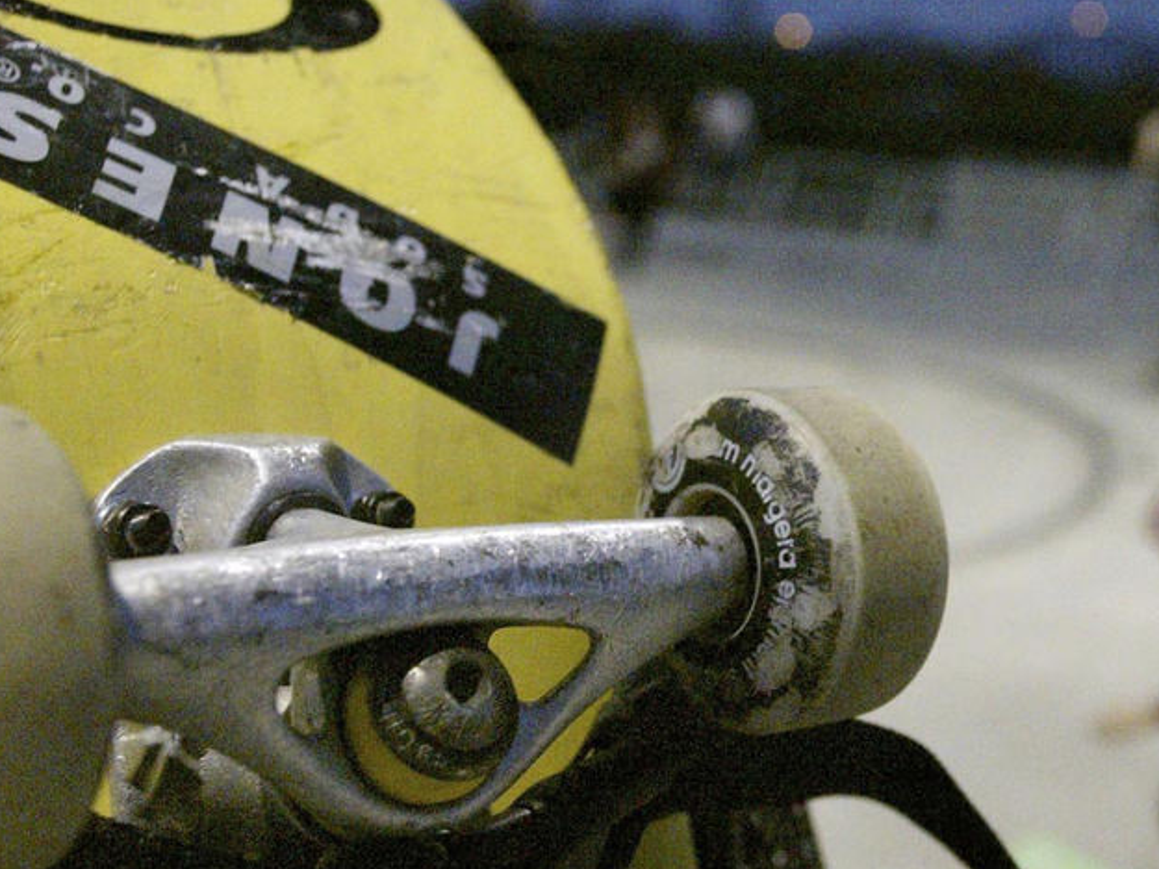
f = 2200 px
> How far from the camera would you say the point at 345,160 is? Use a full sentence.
The point at 345,160 has a depth from the camera of 0.425m.
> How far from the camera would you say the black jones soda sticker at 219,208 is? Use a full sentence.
The black jones soda sticker at 219,208 has a depth from the camera of 0.407m.
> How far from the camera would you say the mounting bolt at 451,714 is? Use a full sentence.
The mounting bolt at 451,714 has a depth from the camera of 0.315m.
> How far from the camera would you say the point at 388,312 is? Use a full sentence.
The point at 388,312 has a depth from the camera of 0.420m.
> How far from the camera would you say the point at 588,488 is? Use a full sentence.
The point at 588,488 has a depth from the camera of 0.443m.
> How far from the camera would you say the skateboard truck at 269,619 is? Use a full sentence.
The skateboard truck at 269,619 has a depth from the camera of 0.293m.
